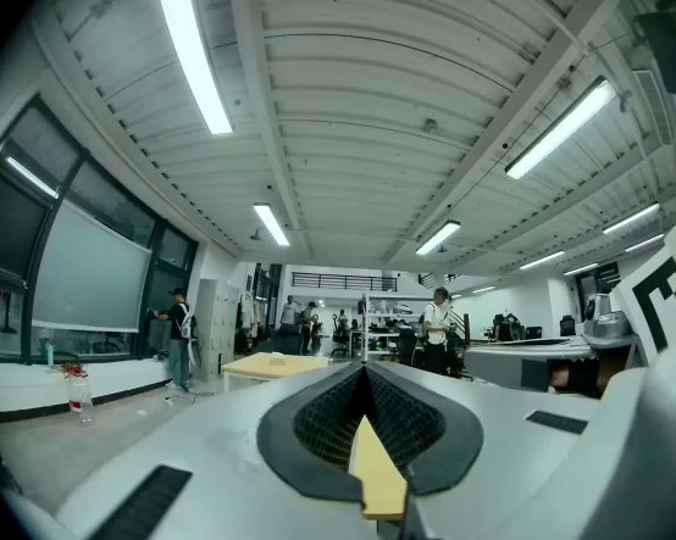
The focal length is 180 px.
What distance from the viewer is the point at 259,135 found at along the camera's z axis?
4.806ft

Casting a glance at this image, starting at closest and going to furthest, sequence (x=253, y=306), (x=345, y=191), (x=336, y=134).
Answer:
(x=336, y=134) < (x=345, y=191) < (x=253, y=306)

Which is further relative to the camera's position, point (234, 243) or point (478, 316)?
point (478, 316)

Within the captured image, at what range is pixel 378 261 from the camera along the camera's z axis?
4.366 meters

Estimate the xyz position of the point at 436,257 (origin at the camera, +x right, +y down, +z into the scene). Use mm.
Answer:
(2397, -308, 4138)

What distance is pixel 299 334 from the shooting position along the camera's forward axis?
2.911 meters

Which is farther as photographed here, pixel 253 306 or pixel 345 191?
pixel 253 306

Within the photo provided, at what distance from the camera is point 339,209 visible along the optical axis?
2.584 meters

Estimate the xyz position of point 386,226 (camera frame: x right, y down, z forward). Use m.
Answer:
(0.784, -0.729, 2.923)

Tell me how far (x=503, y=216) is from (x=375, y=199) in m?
2.029

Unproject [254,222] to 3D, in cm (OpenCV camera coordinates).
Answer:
(-146.2, -82.4, 307.9)

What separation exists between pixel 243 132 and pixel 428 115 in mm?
1623

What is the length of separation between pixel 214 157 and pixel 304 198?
3.894 feet

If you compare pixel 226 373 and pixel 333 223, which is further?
pixel 333 223

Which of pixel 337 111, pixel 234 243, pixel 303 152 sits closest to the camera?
pixel 337 111

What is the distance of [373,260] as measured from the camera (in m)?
4.364

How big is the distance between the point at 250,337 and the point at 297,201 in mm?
3787

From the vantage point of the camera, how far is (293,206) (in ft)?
7.628

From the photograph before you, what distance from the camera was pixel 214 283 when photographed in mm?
3016

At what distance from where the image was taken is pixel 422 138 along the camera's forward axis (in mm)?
1338

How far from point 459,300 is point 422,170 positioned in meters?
6.548

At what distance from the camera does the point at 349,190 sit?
7.168ft

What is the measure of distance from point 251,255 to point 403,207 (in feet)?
12.030
